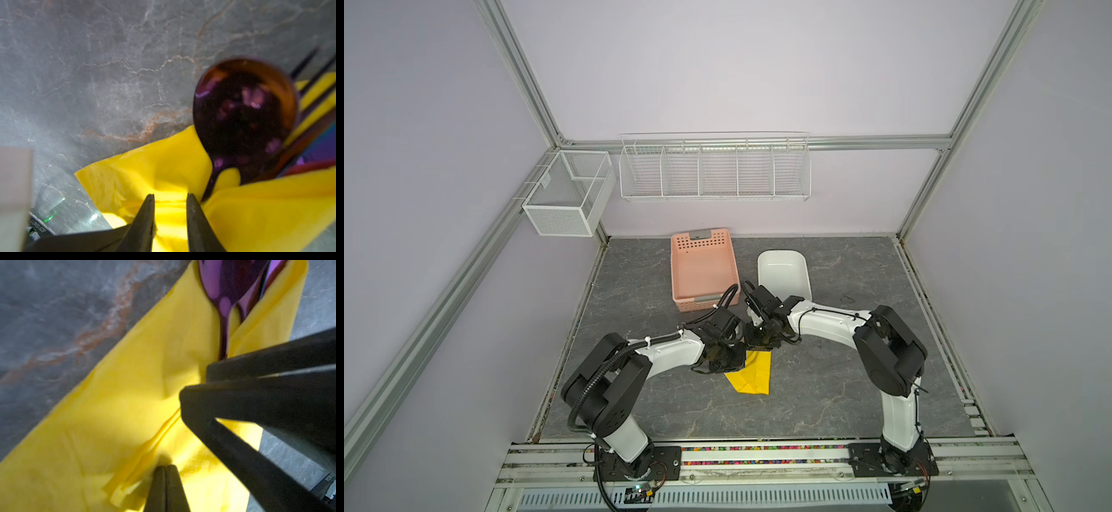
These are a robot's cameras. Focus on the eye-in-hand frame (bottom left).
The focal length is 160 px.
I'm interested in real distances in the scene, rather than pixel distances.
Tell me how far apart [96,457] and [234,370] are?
2.79 inches

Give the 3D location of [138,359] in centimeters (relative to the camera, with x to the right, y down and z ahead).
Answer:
(-1.3, -1.1, 6.9)

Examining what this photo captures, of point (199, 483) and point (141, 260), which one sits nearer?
point (141, 260)

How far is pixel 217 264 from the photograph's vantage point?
73 mm

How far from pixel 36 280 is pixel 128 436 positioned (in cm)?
6.4

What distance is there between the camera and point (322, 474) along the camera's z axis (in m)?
0.28

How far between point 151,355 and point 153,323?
0.01 m

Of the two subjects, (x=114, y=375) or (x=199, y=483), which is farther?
(x=199, y=483)

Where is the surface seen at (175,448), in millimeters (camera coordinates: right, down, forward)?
(4, 33, 91)

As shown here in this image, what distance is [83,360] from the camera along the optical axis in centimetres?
6.1

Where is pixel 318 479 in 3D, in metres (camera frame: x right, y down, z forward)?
(0.253, 0.147, 0.282)

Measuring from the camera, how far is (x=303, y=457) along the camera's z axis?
215 millimetres

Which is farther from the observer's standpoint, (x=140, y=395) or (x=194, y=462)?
(x=194, y=462)

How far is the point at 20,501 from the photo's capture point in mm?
61

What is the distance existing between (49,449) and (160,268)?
8.1 centimetres

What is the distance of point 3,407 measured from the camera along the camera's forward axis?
54 millimetres

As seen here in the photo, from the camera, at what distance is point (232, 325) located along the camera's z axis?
0.09 meters

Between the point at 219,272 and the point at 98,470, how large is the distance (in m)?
0.10

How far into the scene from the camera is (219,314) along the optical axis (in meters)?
0.08

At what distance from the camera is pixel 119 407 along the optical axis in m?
0.07

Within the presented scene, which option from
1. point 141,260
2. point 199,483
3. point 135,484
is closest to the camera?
point 141,260

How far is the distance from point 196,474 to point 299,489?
2.57 inches

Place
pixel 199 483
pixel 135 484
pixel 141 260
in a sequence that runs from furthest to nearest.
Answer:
1. pixel 199 483
2. pixel 135 484
3. pixel 141 260
